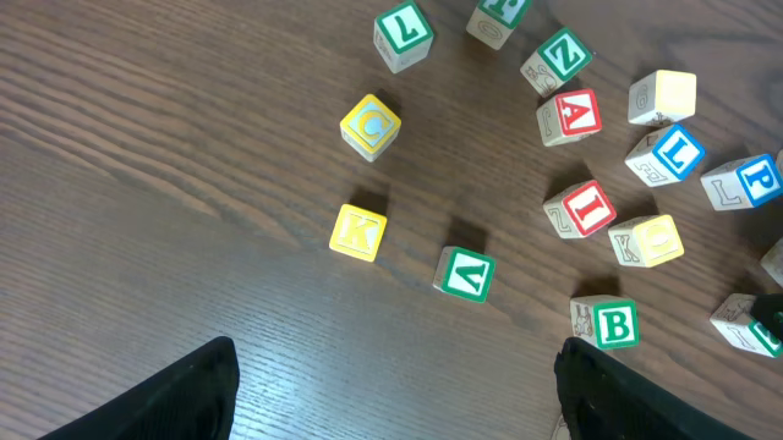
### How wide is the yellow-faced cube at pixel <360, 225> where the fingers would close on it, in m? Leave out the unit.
0.029

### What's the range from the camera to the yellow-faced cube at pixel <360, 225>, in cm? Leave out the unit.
25.2

